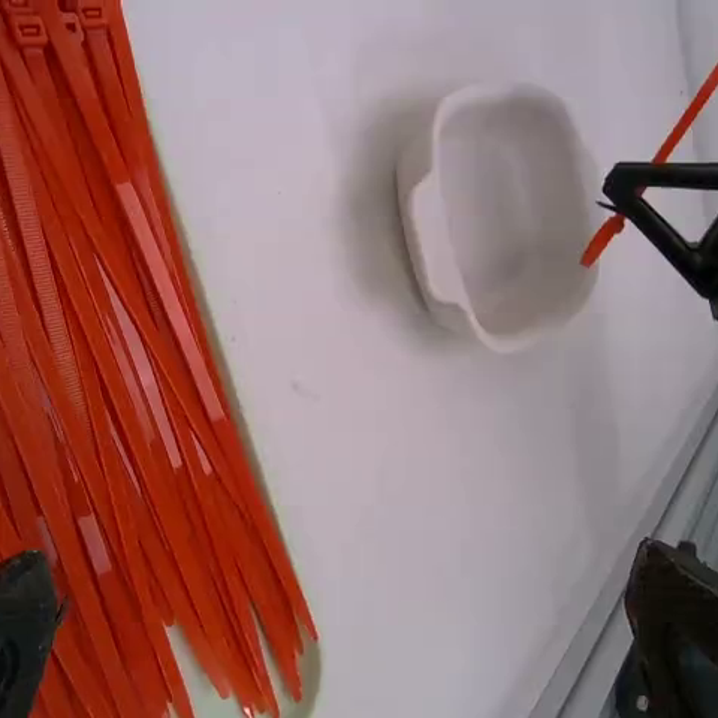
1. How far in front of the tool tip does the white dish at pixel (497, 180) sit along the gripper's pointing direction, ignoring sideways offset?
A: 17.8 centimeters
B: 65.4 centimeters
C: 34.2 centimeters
C: 34.2 centimeters
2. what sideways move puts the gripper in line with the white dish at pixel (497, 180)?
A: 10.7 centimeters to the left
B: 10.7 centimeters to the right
B: 10.7 centimeters to the right
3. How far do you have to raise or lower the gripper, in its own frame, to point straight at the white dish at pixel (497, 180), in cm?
1.1 centimeters up
